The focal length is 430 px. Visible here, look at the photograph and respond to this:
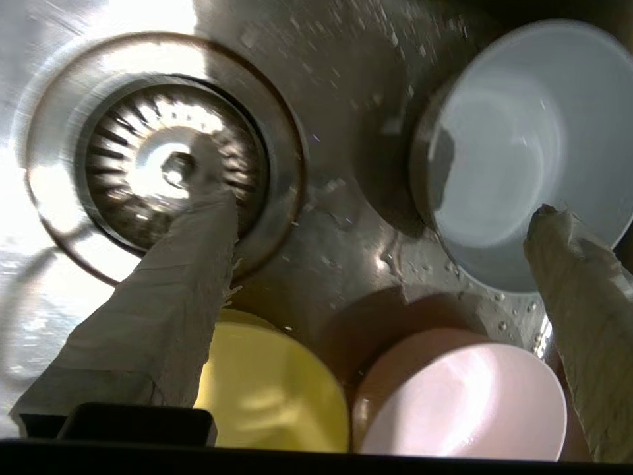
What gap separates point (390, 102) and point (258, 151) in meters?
0.068

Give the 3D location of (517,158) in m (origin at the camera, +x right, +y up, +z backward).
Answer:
(0.108, 0.043, -0.221)

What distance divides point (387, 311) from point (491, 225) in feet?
0.241

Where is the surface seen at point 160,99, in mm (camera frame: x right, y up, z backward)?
(-69, 61, -192)

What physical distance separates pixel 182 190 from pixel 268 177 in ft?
0.132

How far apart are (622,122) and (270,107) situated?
171mm

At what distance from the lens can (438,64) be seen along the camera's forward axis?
206mm

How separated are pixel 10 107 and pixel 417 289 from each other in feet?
0.656

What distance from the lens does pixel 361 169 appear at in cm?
21.0

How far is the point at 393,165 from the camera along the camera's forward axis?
21.4 cm

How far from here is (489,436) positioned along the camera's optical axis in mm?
245

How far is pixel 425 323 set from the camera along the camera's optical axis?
0.239 metres

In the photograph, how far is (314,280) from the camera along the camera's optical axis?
0.718 feet

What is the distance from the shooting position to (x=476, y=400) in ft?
0.790

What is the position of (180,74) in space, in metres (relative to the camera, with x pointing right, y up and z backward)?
(-0.058, 0.071, -0.187)

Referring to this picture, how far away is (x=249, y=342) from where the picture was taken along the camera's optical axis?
17.5 centimetres

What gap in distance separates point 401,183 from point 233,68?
3.83 inches

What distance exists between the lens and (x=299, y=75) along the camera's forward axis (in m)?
0.194
